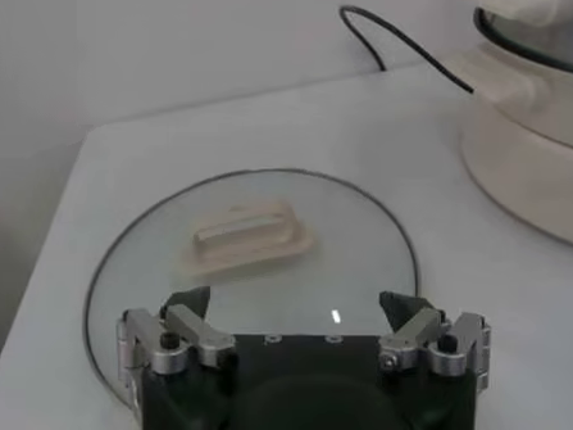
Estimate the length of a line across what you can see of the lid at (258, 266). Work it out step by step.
Physical size ≈ 27.9 cm
Endpoints: (85, 311), (401, 229)
Apparent size = √((401 - 85)² + (311 - 229)²) = 326 px
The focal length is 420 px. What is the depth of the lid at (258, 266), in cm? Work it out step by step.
Depth = focal length × physical size / apparent size = 420 × 27.9 / 326 = 35.9 cm
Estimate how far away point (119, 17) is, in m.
0.54
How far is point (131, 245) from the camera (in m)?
0.40
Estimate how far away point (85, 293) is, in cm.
37.0
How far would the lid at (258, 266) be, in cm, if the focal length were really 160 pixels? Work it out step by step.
Depth = focal length × physical size / apparent size = 160 × 27.9 / 326 = 13.7 cm
